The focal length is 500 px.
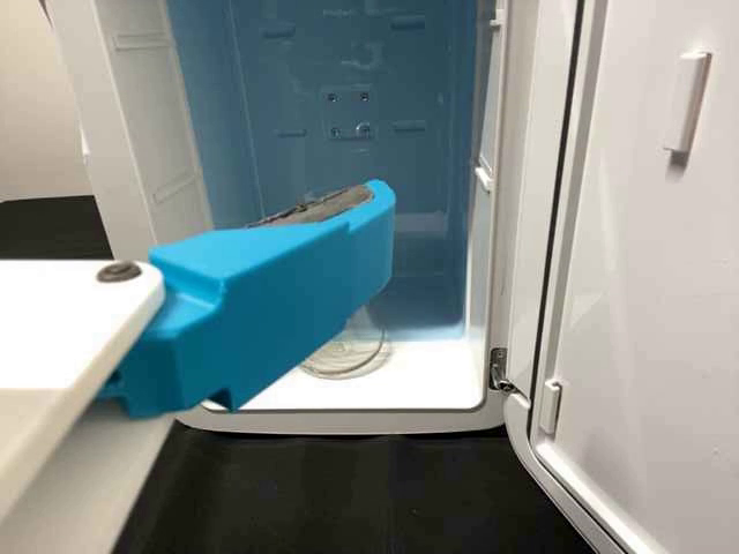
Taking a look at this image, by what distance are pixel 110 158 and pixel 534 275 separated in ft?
0.85

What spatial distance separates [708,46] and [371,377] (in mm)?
304

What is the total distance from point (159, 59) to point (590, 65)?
263 millimetres

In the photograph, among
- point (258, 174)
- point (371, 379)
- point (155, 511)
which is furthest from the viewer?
point (258, 174)

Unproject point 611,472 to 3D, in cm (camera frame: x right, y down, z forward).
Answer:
(13.0, 10.3, 26.8)

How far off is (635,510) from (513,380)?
0.10m

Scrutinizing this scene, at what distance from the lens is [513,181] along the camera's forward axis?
11.23 inches

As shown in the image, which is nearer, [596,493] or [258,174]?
[596,493]

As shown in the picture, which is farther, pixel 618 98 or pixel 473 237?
pixel 473 237

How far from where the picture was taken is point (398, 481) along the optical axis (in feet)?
1.14

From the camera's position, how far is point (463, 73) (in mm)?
435

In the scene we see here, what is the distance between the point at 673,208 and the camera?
0.661ft

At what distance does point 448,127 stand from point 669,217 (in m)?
0.29

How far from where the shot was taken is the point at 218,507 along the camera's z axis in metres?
0.34

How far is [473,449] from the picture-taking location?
1.204 feet

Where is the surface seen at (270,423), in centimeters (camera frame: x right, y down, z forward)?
(-7.2, 11.1, 38.6)

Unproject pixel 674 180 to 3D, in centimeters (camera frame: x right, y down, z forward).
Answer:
(12.1, -3.8, 19.8)

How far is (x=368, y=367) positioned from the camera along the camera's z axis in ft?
1.38

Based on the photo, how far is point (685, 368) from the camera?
0.693 ft

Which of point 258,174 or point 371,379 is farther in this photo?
point 258,174

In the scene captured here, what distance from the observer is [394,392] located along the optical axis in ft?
1.27

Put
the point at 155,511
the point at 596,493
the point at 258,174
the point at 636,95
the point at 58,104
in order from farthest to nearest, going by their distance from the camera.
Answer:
the point at 58,104, the point at 258,174, the point at 155,511, the point at 596,493, the point at 636,95

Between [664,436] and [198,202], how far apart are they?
1.075 ft
